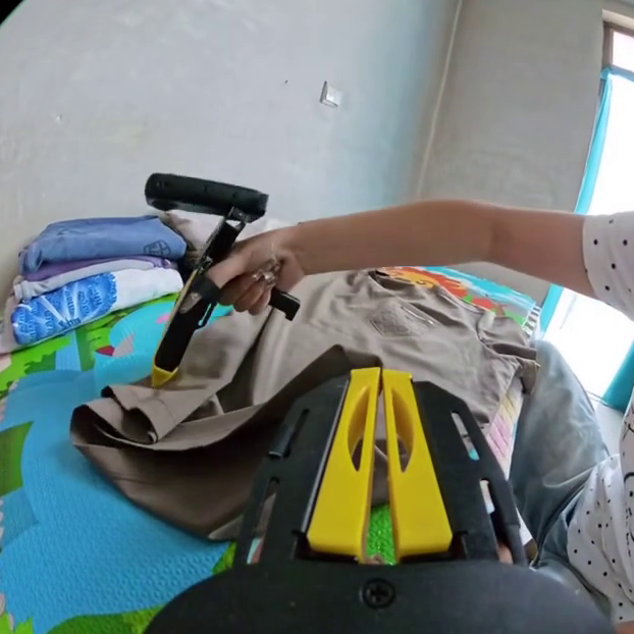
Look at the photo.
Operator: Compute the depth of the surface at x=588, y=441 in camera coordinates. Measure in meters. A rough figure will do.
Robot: 0.40 m
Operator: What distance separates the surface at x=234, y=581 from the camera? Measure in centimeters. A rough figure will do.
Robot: 4 cm
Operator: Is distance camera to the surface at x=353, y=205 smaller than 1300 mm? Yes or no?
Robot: no
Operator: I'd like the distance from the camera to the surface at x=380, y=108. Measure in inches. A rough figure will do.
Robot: 58 in
